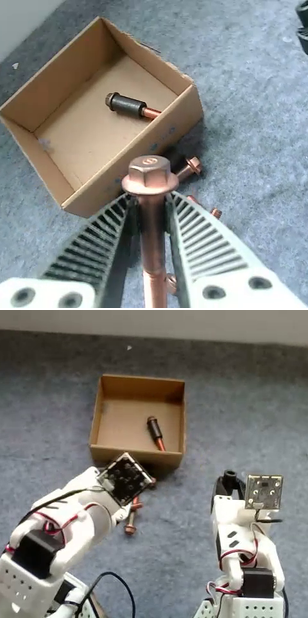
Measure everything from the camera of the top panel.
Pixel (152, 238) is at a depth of 11.7 cm.
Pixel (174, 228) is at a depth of 10.6 cm.
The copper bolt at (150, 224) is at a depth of 11.6 cm.
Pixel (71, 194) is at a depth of 28.3 cm.
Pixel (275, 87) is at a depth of 27.3 cm.
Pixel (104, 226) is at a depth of 10.4 cm.
